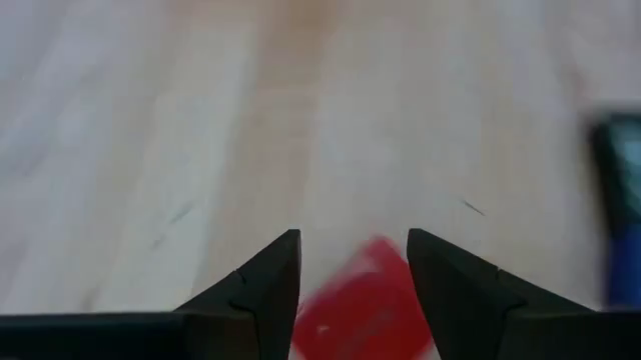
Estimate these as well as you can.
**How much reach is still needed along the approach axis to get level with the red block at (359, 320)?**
The red block at (359, 320) is 15mm ahead.

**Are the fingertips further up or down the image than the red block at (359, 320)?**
In the image, the fingertips appear further up.

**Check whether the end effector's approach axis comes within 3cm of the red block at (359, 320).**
nope

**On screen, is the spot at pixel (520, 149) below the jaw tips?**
Nope.

